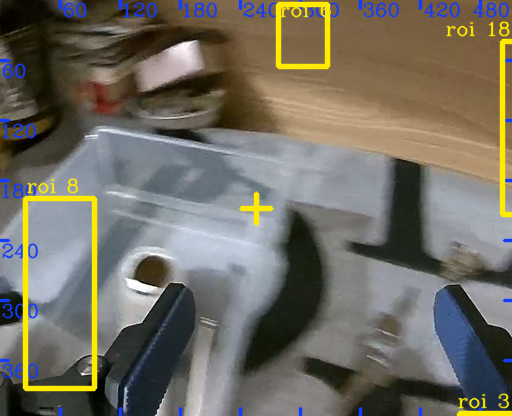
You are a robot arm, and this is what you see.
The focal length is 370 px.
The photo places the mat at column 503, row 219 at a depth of 31 cm.
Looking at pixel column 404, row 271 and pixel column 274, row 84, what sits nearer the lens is pixel column 404, row 271.
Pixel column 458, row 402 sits 19 cm from the camera.
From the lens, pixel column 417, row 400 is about 20 cm away.
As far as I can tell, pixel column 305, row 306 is 25 cm from the camera.
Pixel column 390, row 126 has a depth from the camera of 40 cm.
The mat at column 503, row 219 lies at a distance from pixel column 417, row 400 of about 21 cm.
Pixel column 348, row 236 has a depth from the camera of 31 cm.
